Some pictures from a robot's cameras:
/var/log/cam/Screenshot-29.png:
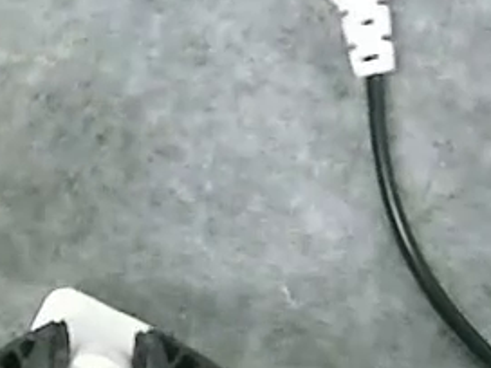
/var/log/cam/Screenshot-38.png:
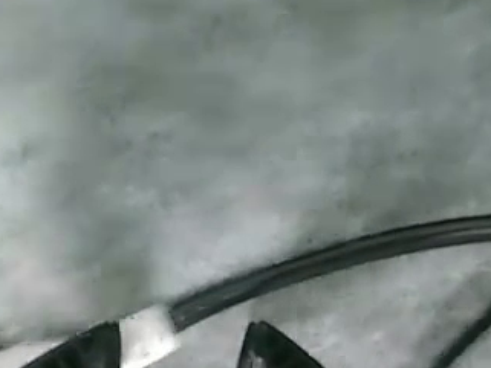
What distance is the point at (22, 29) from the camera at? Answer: I'd estimate 3.9 inches.
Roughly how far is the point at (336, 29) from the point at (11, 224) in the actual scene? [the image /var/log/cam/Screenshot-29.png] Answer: Approximately 3.2 inches.
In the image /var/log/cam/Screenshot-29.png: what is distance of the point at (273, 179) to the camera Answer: Somewhere near 6.9 inches.
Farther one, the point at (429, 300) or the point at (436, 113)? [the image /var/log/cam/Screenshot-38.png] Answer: Probably the point at (429, 300).
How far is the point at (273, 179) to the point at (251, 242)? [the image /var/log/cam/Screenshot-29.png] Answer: My estimate is 0.6 inches.
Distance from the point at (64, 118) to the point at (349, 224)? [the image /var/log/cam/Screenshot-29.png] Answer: Around 2.5 inches.
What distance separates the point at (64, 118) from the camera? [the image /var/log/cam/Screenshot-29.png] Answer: I'd estimate 6.7 inches.
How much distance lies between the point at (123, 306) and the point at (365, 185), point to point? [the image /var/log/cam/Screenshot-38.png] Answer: I'd say 1.9 inches.
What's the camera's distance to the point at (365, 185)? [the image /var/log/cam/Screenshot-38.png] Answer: 4.8 inches.
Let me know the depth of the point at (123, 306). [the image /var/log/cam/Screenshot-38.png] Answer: I'd estimate 5.1 inches.
